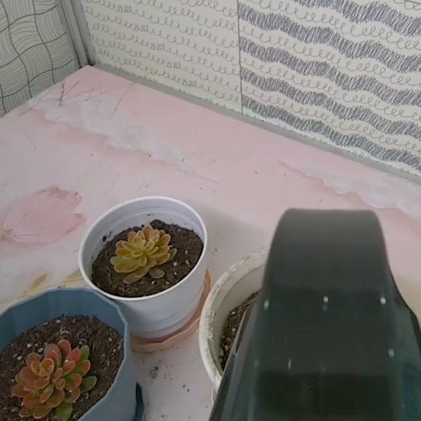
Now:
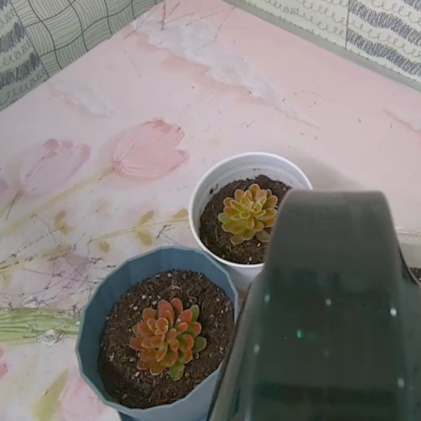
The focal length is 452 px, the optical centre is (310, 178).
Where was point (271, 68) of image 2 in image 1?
[170, 134]
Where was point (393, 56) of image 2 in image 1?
[285, 115]
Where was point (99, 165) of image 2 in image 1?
out of view
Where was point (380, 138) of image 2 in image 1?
[276, 186]
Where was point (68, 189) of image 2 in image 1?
out of view
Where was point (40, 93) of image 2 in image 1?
out of view
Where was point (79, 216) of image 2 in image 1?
out of view
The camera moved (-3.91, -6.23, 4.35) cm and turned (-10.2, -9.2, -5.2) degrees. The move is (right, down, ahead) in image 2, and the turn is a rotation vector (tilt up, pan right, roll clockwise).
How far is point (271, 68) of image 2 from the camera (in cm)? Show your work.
Match in image 1: (170, 134)
Lens distortion: small, but non-square pixels can throw off triangulation
Depth ≈ 77.0 cm
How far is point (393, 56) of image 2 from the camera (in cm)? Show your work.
Match in image 1: (285, 115)
Lens distortion: small, but non-square pixels can throw off triangulation
Depth ≈ 76.7 cm
